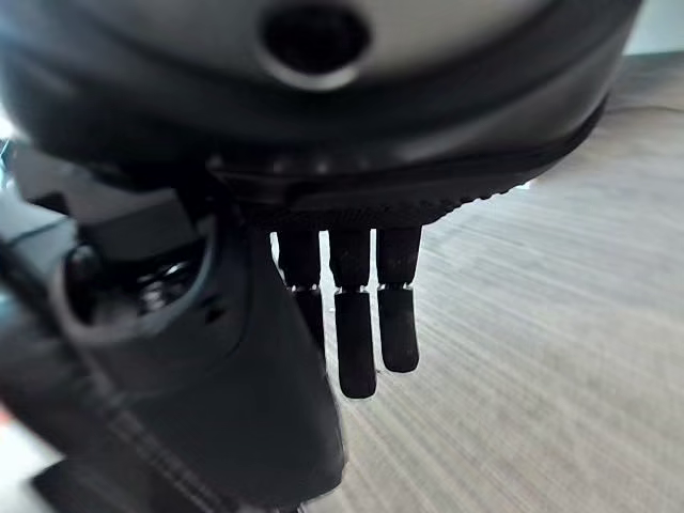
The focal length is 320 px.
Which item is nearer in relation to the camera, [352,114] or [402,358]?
[352,114]

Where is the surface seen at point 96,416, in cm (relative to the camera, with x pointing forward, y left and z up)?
(6.4, 4.8, -2.9)

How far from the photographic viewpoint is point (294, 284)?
12.9cm

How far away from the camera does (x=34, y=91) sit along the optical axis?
39 millimetres

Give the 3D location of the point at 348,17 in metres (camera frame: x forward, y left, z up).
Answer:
(0.041, -0.001, 0.032)

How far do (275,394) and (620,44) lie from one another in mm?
84

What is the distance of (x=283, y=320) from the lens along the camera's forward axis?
0.067m

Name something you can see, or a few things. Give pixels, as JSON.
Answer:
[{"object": "pale wood-grain floor", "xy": [556, 322]}]

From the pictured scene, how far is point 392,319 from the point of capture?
0.144 meters

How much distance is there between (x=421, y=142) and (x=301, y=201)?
23 mm

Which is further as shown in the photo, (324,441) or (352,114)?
(324,441)

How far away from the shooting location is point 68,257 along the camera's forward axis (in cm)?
5.0

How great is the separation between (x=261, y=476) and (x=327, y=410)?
0.020 m

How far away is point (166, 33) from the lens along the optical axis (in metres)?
0.036

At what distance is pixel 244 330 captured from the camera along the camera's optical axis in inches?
2.34

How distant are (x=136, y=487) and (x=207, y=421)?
0.118 ft

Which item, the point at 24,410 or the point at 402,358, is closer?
the point at 24,410

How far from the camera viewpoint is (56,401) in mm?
62
